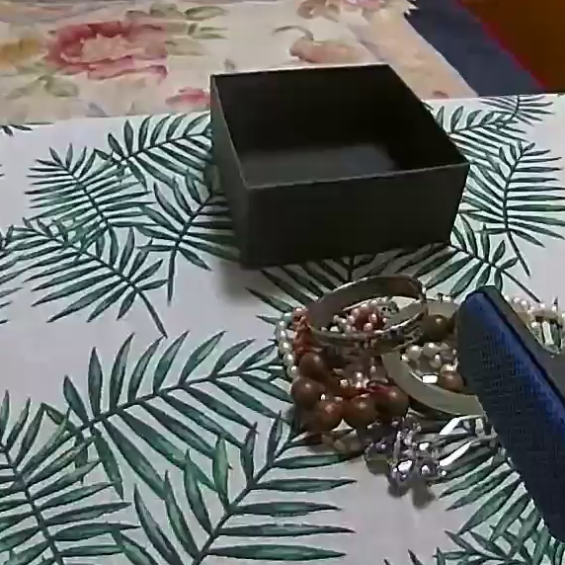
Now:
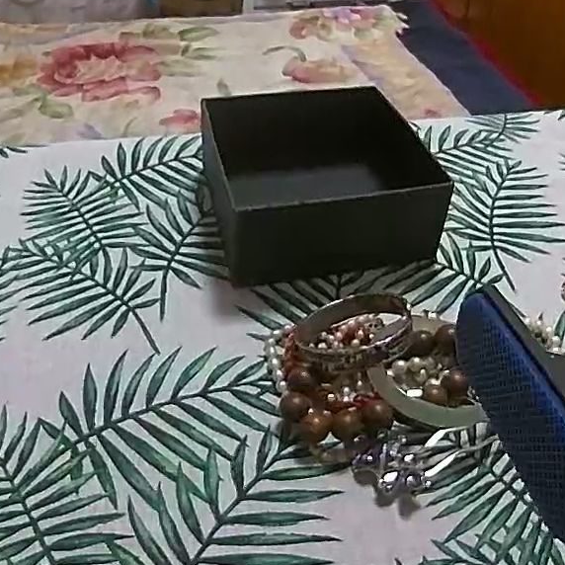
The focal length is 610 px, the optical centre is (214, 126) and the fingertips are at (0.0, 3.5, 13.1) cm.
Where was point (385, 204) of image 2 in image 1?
[399, 185]
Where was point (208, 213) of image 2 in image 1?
[218, 192]
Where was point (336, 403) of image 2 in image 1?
[349, 389]
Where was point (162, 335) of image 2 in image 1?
[170, 317]
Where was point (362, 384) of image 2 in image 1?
[375, 370]
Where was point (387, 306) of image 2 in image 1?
[402, 289]
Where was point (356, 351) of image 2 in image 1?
[370, 336]
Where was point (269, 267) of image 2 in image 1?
[280, 247]
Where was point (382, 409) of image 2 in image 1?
[397, 395]
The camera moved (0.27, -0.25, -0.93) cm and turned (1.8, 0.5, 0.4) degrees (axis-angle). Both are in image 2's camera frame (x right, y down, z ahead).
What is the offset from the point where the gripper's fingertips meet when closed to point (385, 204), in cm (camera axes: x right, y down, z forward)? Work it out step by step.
In image 1: (399, 185)
Lens distortion: small
Without the rotation = (399, 185) rotated by (-1.8, -0.5, -0.4) degrees = (394, 203)
Disparity in x = 394 - 385 = 9 px, too small to triangulate
Depth ≈ 32.0 cm
Right of the camera ≈ 9.3 cm
Down from the camera ≈ 4.3 cm
Offset = (right, down, depth) - fingertips = (9.3, 4.3, 32.0) - (0.0, 3.5, 13.1) = (9.3, 0.8, 18.9) cm
Between the fingers? no
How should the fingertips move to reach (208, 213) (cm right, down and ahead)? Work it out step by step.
In image 1: (218, 192)
Lens distortion: small
Without the rotation = (218, 192) rotated by (-1.8, -0.5, -0.4) degrees = (213, 211)
Disparity in x = 213 - 208 = 5 px, too small to triangulate
Depth ≈ 39.8 cm
Right of the camera = (x - centre x) · depth / focal length = (208 - 214) · 39.8 / 610 = -0.4 cm
Down from the camera = (y - centre y) · depth / focal length = (213 - 126) · 39.8 / 610 = 5.7 cm
Offset = (right, down, depth) - fingertips = (-0.4, 5.7, 39.8) - (0.0, 3.5, 13.1) = (-0.4, 2.2, 26.7) cm
Between the fingers? no
